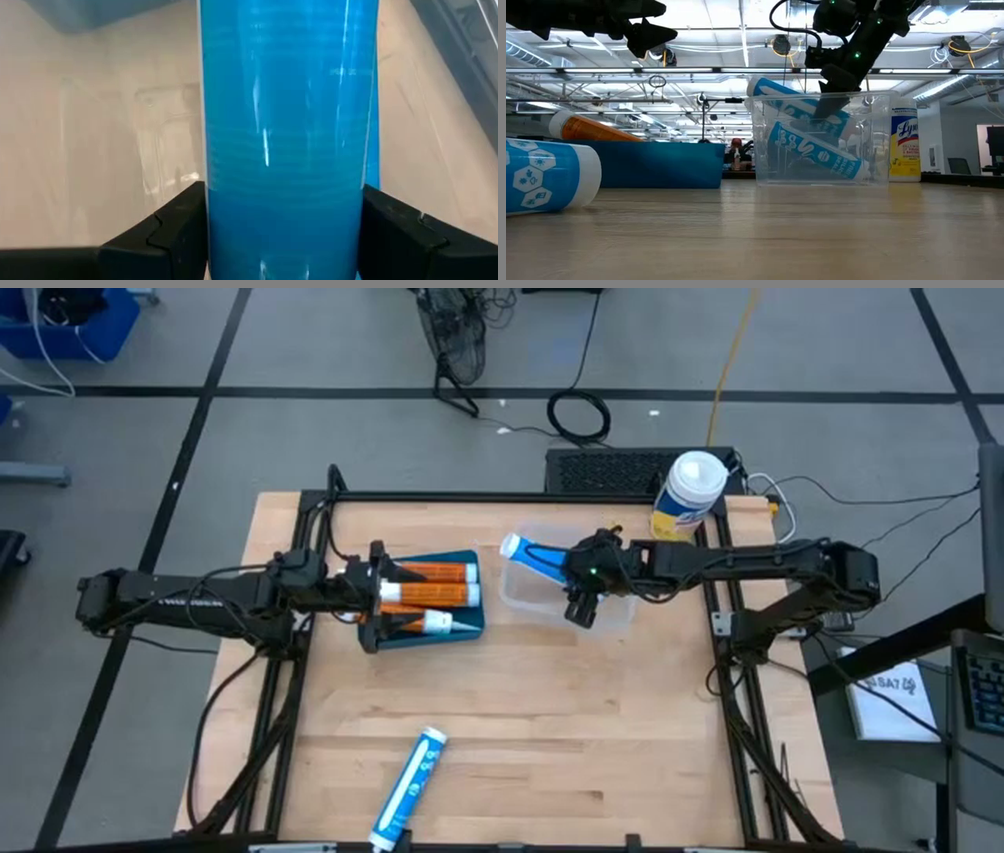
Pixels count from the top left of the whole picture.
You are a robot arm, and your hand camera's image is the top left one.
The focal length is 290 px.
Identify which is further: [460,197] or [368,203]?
[460,197]

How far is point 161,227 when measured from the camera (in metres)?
0.07

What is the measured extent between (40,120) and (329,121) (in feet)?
0.68

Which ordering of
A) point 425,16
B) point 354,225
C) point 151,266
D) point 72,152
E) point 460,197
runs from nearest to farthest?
point 151,266
point 354,225
point 72,152
point 460,197
point 425,16

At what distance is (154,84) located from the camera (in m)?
0.22

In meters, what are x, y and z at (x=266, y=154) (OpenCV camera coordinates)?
(0.004, 0.003, 0.067)

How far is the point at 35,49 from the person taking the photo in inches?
8.15

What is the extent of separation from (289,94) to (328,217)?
3.1 centimetres

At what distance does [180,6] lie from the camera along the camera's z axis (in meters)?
0.24

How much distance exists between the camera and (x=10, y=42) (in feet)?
0.67

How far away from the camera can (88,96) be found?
0.21m

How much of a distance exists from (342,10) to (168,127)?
0.571 ft

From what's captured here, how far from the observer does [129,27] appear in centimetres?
22.8

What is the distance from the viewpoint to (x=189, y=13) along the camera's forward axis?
0.24 meters

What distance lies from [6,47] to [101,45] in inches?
2.42

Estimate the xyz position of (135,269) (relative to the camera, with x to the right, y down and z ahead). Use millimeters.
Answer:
(-18, 20, 46)

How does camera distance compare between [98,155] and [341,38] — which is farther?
[98,155]
